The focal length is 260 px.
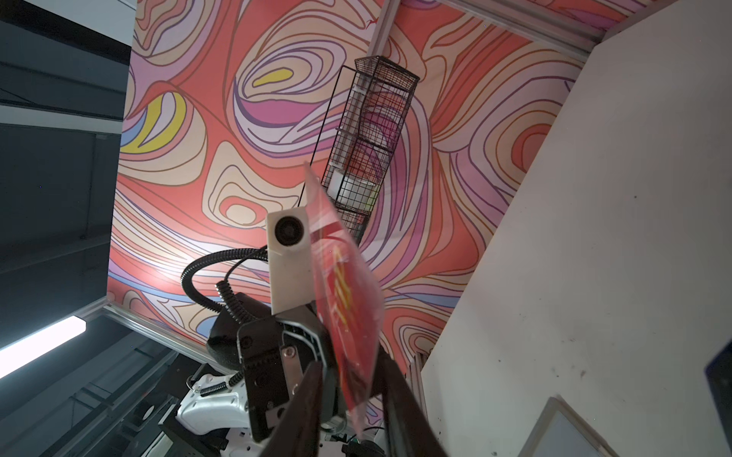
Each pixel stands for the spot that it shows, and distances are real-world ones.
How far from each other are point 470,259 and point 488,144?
0.250 metres

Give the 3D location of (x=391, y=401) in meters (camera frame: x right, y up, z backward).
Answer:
(0.011, -0.046, -0.073)

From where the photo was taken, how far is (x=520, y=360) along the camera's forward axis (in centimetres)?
34.4

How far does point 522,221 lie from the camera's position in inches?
18.00

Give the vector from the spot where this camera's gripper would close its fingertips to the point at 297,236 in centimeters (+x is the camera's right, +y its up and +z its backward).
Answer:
(-4.1, 4.4, -10.2)

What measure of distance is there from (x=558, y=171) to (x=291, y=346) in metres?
0.475

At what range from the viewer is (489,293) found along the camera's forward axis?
47.0cm

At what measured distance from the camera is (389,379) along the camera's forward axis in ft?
0.264

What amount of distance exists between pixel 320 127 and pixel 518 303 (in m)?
0.503

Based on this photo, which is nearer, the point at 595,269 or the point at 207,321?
the point at 595,269

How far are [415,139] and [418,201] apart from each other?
133mm

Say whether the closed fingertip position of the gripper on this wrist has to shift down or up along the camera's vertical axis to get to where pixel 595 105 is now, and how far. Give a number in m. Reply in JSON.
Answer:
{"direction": "up", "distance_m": 0.224}

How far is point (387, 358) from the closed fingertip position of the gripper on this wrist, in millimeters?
15

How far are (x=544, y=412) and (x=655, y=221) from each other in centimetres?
21.6

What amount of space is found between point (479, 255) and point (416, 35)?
1.571ft

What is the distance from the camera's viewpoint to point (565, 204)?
369 millimetres

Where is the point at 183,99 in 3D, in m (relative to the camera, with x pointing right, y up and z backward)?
(-0.412, 0.295, -0.627)

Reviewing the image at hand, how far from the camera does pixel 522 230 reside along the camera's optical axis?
1.456 ft

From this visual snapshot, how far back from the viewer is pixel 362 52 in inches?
21.42

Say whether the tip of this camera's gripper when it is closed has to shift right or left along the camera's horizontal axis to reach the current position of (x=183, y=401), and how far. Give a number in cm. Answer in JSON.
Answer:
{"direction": "left", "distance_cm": 24.4}

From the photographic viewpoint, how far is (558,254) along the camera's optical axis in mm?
348

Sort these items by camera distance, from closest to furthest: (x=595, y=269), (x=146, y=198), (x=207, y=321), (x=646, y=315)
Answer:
(x=646, y=315), (x=595, y=269), (x=146, y=198), (x=207, y=321)

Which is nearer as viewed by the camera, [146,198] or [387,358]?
[387,358]

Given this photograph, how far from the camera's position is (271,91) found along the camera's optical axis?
593 millimetres

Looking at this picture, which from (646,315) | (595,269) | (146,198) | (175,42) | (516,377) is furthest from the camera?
(146,198)

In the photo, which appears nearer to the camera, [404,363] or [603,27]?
[603,27]

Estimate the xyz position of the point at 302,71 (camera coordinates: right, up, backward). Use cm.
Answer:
(-11.1, 32.8, -57.3)
